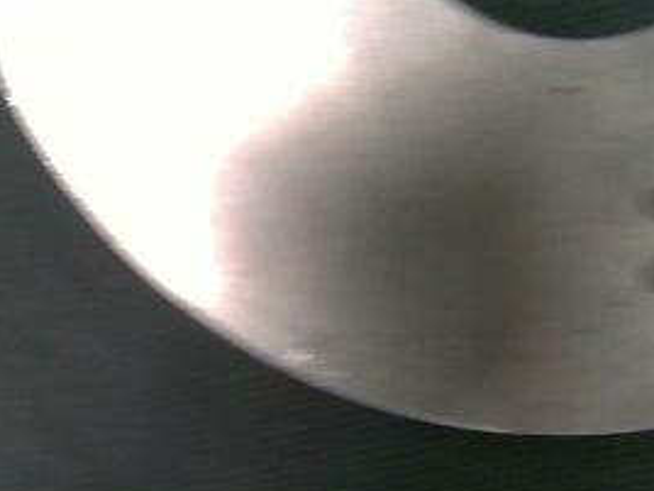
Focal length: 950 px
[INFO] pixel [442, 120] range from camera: 4.1 in
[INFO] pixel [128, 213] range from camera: 4.1 in
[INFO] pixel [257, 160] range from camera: 4.1 in
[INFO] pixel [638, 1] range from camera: 4.4 in
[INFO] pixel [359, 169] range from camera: 4.1 in
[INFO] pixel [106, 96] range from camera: 4.0 in
